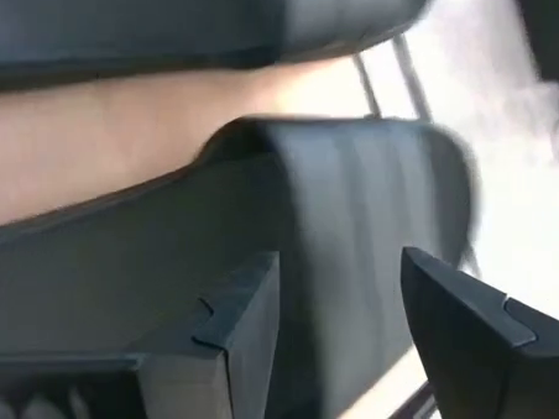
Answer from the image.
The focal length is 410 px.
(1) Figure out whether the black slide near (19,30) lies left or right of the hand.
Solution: left
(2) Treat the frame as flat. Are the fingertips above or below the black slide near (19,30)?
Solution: below
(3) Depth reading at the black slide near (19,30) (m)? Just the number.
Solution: 0.107
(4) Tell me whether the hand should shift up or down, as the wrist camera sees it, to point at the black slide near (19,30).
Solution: up
